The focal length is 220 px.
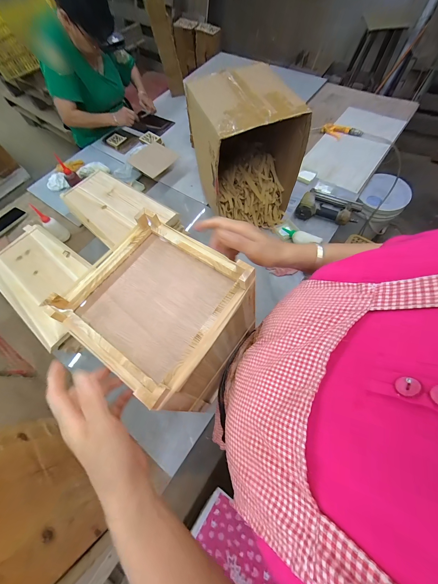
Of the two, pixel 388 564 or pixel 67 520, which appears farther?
pixel 67 520

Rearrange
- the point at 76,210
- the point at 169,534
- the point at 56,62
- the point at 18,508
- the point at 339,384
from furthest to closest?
the point at 56,62
the point at 76,210
the point at 18,508
the point at 169,534
the point at 339,384

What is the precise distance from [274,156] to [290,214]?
0.724 feet

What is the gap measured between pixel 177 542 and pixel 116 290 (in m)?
0.303

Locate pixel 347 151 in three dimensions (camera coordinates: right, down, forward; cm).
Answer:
(60.1, -65.4, 101.7)

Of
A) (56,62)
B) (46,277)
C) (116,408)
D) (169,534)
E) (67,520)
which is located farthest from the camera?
(56,62)

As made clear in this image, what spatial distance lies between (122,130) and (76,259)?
0.866 meters

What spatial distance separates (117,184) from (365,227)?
137.7 centimetres

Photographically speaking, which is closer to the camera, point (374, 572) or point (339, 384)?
point (374, 572)

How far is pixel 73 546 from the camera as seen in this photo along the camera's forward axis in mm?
351

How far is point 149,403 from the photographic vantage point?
0.760 ft

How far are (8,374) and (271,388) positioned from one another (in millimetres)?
783

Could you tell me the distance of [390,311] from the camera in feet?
0.610

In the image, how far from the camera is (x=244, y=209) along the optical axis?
32.69 inches

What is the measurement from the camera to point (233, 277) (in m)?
0.318

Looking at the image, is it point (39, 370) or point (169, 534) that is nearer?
point (169, 534)

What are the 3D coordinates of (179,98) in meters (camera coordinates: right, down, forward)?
(-0.225, -1.113, 1.255)

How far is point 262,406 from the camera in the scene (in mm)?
202

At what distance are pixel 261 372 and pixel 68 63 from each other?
4.761 ft

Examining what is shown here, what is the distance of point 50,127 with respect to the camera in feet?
6.487

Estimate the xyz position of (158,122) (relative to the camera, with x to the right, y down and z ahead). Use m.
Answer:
(-0.333, -0.933, 1.201)

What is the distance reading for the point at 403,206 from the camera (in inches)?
46.67

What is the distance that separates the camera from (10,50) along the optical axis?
142.7cm
